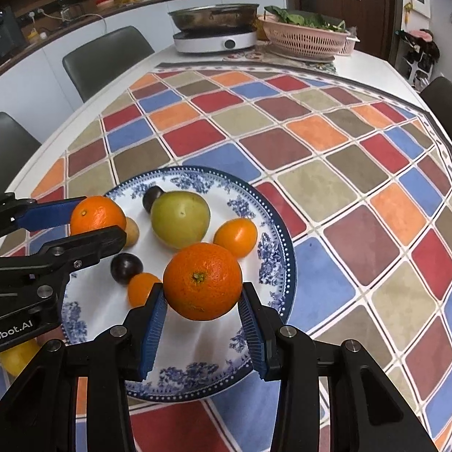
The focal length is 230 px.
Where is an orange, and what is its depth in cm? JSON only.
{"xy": [202, 279], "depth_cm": 10.2}
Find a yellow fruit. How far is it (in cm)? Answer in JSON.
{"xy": [26, 353], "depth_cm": 13.2}
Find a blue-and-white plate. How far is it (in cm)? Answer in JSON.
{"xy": [202, 358], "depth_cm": 14.2}
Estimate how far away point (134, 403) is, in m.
0.133
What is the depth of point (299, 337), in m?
0.073
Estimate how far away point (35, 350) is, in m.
0.144
